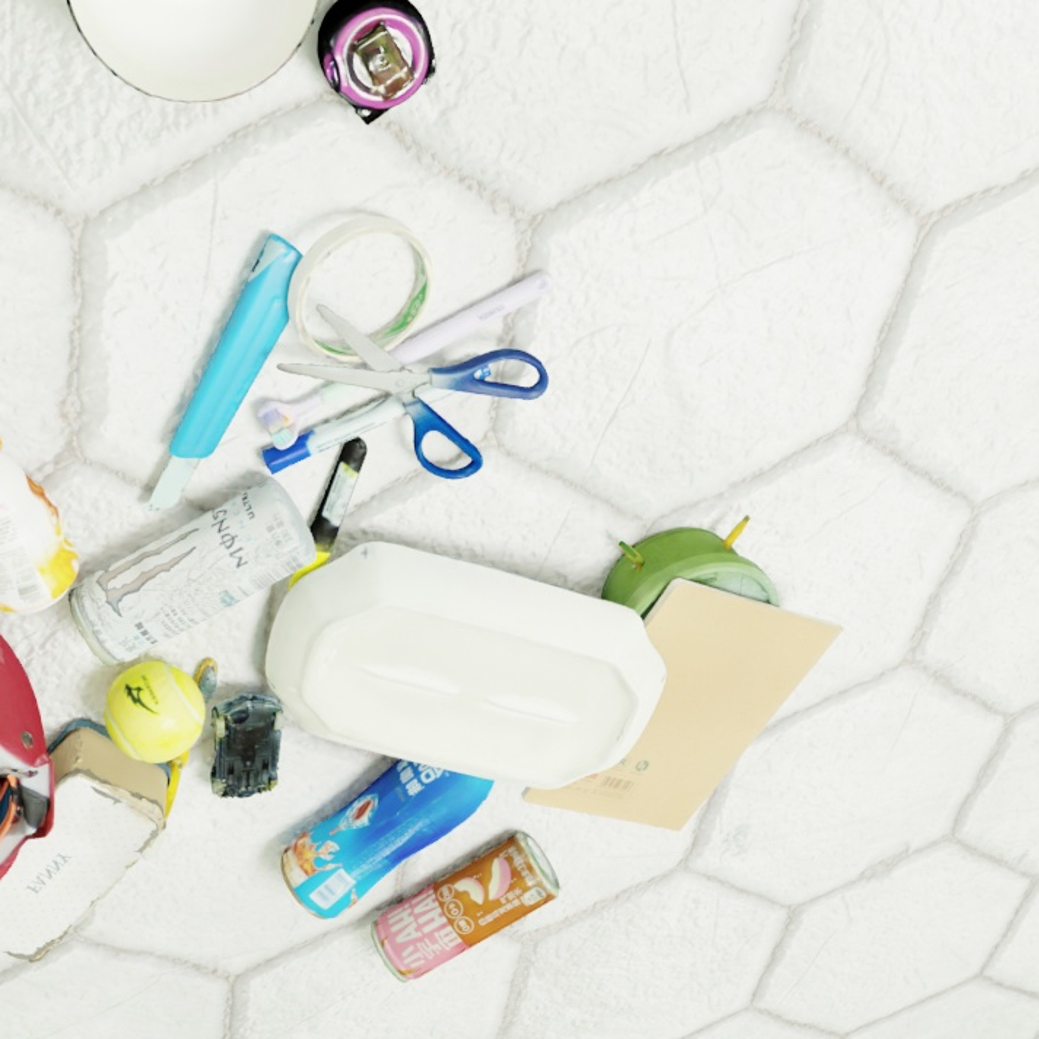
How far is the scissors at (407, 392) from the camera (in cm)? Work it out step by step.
Opposite edges: (264, 460), (549, 377)
Real span across the view ~ 17.4 cm
Apparent span = sqrt((549 - 264)**2 + (460 - 377)**2) = 297 px
Focal length ~ 1340 px
Depth = focal length * real span / apparent span = 1340 * 17.4 / 297 = 78.5 cm
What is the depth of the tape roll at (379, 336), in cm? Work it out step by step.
Opposite edges: (355, 215), (355, 362)
Real span across the view ~ 8.2 cm
Apparent span = 362 - 215 = 147 px
Depth = focal length * real span / apparent span = 1340 * 8.2 / 147 = 74.7 cm
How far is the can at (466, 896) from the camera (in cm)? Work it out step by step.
Opposite edges: (382, 957), (546, 857)
Real span across the view ~ 15.3 cm
Apparent span = sqrt((546 - 382)**2 + (957 - 857)**2) = 192 px
Depth = focal length * real span / apparent span = 1340 * 15.3 / 192 = 106.8 cm
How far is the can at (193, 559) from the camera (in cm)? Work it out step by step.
Opposite edges: (83, 639), (303, 515)
Real span across the view ~ 15.4 cm
Apparent span = sqrt((303 - 83)**2 + (639 - 515)**2) = 253 px
Depth = focal length * real span / apparent span = 1340 * 15.4 / 253 = 81.6 cm
